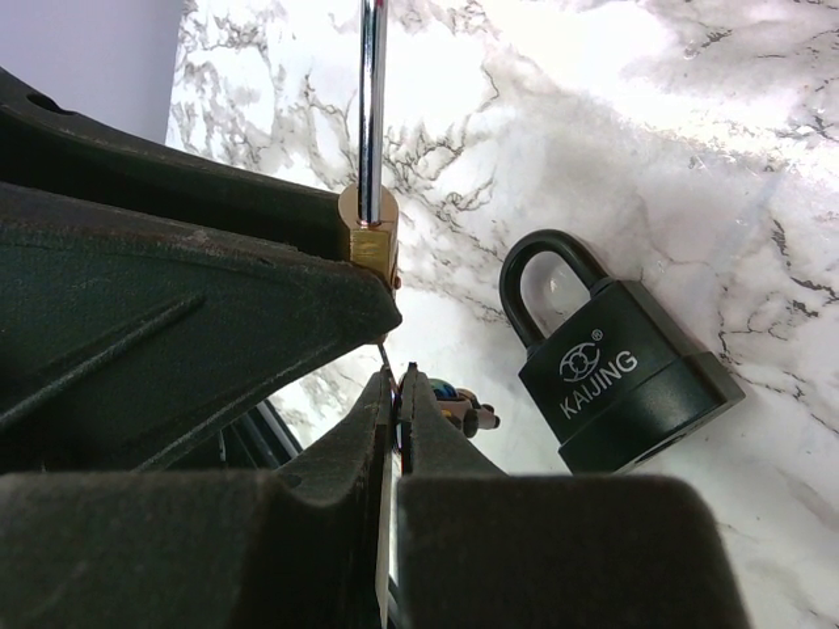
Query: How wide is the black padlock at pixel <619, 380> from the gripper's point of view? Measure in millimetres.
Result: Probably around 53 mm.
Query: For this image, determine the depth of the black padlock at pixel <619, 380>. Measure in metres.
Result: It's 0.155 m away.
